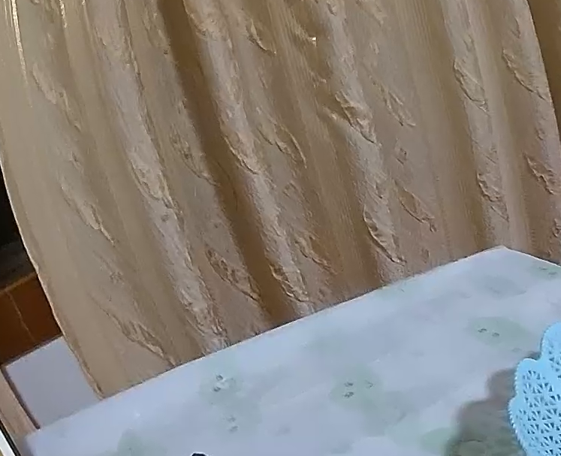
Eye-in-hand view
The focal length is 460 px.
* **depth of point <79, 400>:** 29.2 inches
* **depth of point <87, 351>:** 25.2 inches
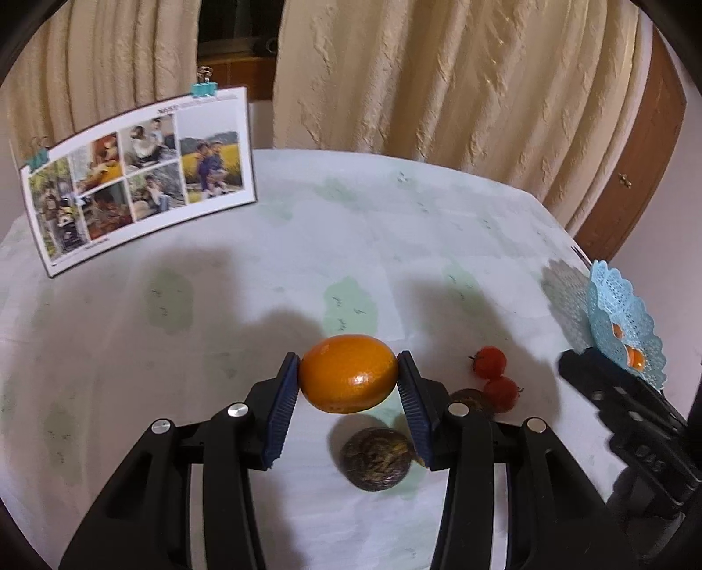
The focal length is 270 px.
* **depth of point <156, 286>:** 7.8 inches
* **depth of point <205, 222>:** 10.3 inches
